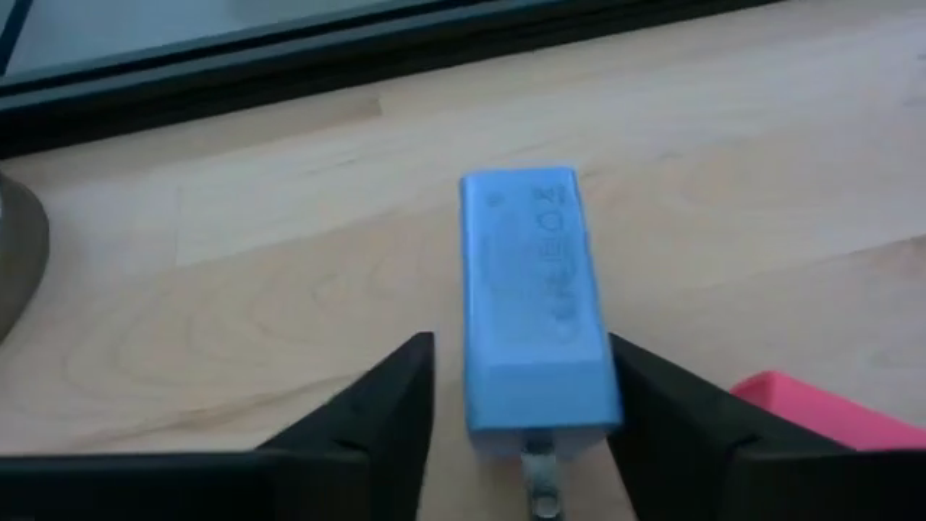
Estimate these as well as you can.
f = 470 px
Question: I'd like to know the width of the light blue block located at (541, 381).
Answer: 25 millimetres

Question: i need the depth for the light blue block located at (541, 381)
Answer: 80 millimetres

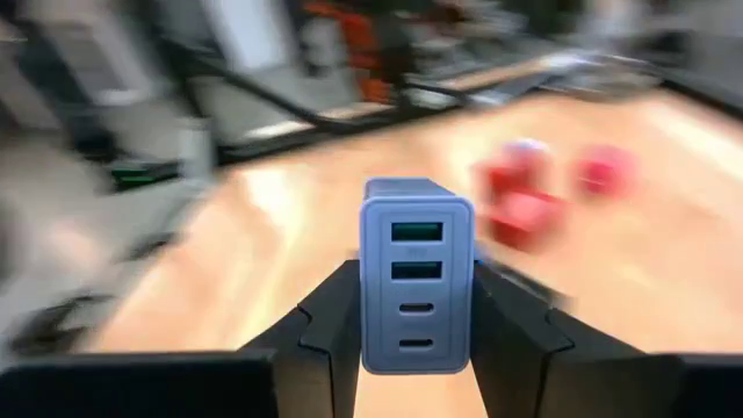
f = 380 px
Question: I'd like to know the width of the red block located at (525, 216).
Answer: 62 millimetres

Question: i need the depth for the red block located at (525, 216)
Answer: 328 millimetres

